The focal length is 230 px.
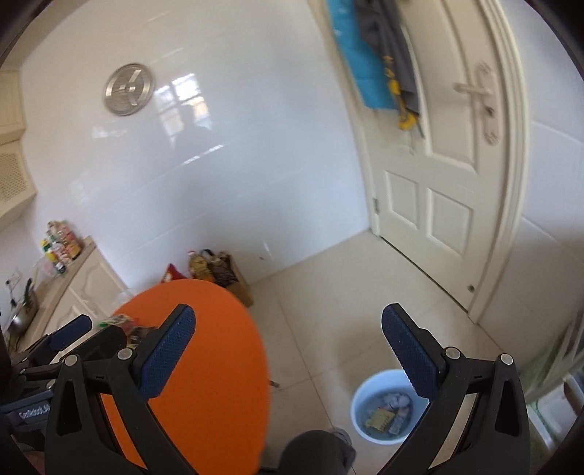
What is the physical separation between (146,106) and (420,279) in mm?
1704

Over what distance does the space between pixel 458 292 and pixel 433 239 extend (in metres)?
0.302

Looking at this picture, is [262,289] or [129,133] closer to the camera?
[129,133]

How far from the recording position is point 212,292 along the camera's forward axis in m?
0.456

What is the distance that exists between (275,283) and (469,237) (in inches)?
44.89

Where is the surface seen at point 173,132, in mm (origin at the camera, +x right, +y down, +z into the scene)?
(-555, -541, 909)

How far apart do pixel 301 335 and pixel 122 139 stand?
4.484ft

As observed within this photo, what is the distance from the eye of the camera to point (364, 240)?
1.501 m

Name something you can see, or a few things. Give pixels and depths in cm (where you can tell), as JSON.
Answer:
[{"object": "cream cabinet", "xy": [69, 292]}, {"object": "light blue bin", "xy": [383, 407], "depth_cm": 62.1}, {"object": "white shelf", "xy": [554, 365]}]

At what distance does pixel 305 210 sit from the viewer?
1.336 metres

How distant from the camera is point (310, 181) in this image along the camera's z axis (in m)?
1.254

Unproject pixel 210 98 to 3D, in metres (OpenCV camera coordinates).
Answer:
(-0.369, -0.700, 0.887)

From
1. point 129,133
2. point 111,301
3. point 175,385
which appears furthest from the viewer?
point 111,301

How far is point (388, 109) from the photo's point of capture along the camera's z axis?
2.433ft

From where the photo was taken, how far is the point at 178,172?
1012 mm

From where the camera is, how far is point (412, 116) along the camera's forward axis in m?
0.645

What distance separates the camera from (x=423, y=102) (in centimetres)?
59.6
